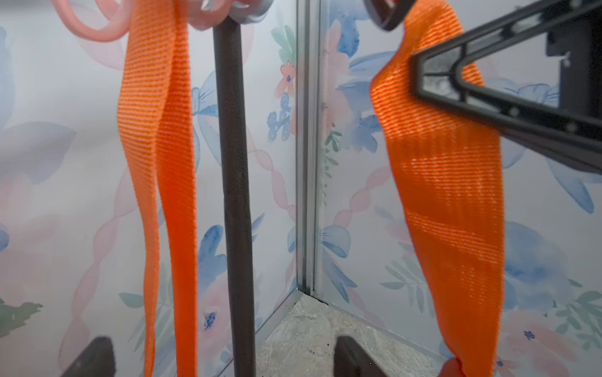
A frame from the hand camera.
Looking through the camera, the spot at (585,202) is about 49.4 centimetres away.
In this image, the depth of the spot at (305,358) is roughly 57.8 centimetres.
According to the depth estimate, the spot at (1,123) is 22.0 centimetres from the camera.
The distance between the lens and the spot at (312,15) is 53.1 centimetres.
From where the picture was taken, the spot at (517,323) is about 59.1 centimetres away.
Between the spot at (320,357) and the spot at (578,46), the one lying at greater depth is the spot at (320,357).
